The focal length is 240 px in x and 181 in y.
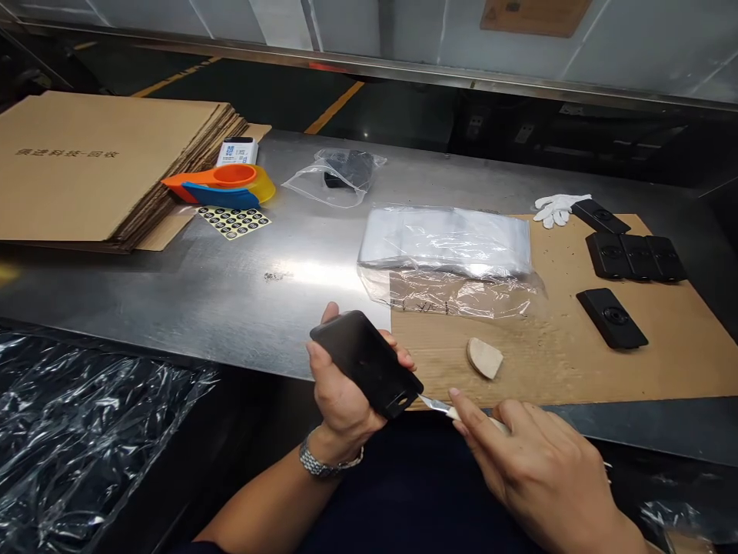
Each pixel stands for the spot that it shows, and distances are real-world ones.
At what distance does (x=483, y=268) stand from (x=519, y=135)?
2.256 ft

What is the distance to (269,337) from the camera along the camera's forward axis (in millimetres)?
388

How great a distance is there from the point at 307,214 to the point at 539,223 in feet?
1.536

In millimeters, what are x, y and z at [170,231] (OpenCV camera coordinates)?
(-370, -114, 514)

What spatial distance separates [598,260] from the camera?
39.5 cm

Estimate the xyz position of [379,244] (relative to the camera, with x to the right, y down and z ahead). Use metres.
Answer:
(0.019, -0.077, 0.432)

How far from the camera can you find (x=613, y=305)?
0.343m

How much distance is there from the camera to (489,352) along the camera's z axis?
0.329 metres

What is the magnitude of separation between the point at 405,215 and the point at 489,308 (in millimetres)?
267

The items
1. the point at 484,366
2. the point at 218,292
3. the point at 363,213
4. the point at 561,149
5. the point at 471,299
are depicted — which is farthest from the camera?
the point at 561,149

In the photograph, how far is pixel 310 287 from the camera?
1.388 ft

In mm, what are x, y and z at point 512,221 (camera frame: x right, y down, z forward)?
(274, -140, 435)

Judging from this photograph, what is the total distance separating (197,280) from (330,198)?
1.006 feet

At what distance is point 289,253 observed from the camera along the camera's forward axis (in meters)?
0.464

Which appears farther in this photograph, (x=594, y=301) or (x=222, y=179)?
(x=222, y=179)

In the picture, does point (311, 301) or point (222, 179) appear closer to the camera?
point (311, 301)

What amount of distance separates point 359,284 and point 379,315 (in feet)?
0.254

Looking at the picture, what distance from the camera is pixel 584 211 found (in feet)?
1.472

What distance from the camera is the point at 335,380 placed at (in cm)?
19.3

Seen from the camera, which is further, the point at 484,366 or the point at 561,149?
the point at 561,149

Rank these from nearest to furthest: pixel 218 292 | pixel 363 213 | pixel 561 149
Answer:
1. pixel 218 292
2. pixel 363 213
3. pixel 561 149

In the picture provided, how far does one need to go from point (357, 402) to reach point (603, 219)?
602 mm

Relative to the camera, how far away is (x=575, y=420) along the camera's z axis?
29.4cm
